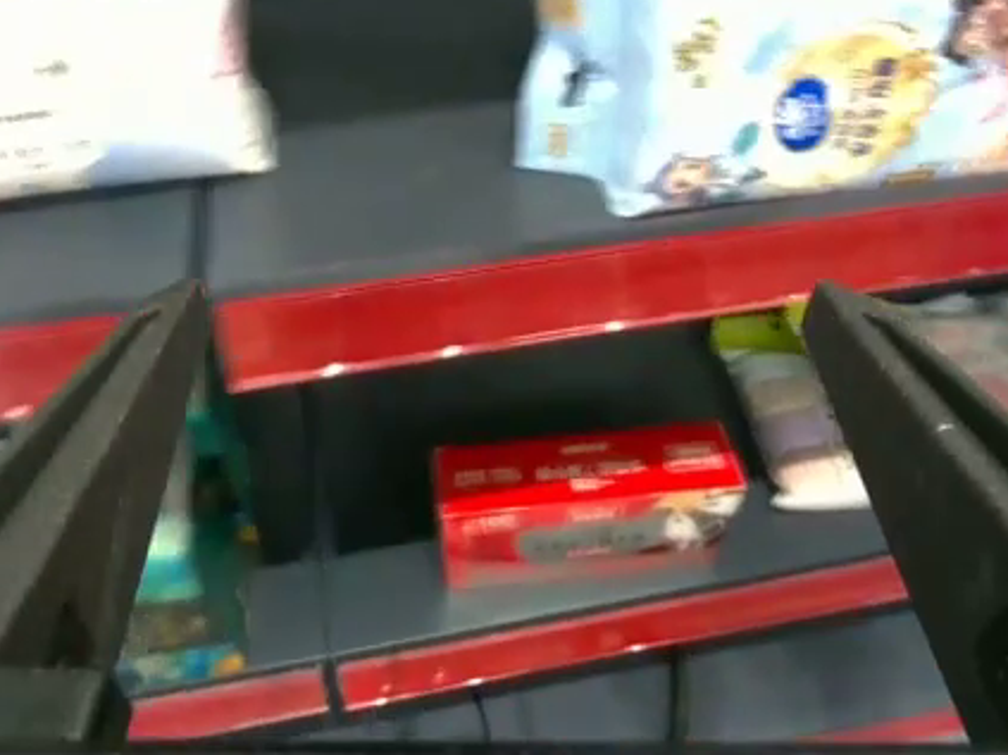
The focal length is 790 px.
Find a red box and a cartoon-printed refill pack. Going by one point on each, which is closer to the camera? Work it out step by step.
Red box: pixel (599, 503), depth ≈ 59.5 cm
Cartoon-printed refill pack: pixel (773, 63), depth ≈ 31.7 cm
Depths: 31.7 < 59.5
Closer: cartoon-printed refill pack
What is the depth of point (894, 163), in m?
0.361
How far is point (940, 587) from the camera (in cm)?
9.5
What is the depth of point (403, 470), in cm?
72.7
